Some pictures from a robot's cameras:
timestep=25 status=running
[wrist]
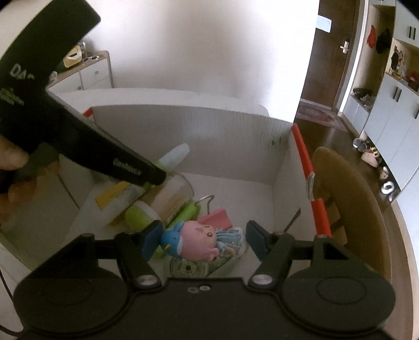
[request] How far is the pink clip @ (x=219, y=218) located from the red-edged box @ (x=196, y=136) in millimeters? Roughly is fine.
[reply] 106 millimetres
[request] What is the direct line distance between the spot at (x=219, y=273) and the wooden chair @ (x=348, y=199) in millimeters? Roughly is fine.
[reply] 255 millimetres
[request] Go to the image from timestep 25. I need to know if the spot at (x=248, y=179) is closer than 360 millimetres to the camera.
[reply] yep
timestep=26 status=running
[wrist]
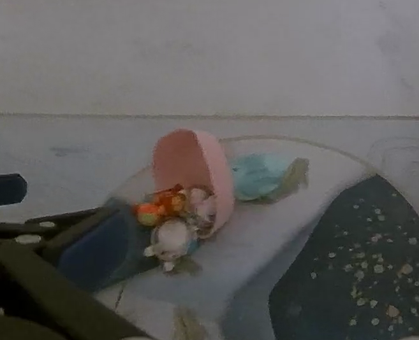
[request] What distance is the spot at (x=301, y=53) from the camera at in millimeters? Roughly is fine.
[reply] 397 millimetres
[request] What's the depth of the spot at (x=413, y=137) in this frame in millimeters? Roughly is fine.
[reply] 315 millimetres
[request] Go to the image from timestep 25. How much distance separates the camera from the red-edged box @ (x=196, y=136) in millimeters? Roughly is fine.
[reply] 242 millimetres
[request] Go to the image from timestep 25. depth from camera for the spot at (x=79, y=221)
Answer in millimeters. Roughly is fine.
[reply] 217 millimetres
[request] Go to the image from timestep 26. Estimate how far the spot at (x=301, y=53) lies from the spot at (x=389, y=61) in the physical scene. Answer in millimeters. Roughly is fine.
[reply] 77 millimetres
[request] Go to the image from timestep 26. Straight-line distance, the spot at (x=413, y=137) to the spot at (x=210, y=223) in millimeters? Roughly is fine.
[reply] 157 millimetres
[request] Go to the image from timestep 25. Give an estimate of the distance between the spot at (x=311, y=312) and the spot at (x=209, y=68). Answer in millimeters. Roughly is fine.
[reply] 1188 millimetres
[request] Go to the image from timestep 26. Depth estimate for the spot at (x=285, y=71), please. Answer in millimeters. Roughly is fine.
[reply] 389 millimetres
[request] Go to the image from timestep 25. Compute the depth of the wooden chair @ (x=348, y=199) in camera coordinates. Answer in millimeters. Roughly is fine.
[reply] 268 millimetres
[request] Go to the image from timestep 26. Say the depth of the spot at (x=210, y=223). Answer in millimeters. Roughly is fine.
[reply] 285 millimetres
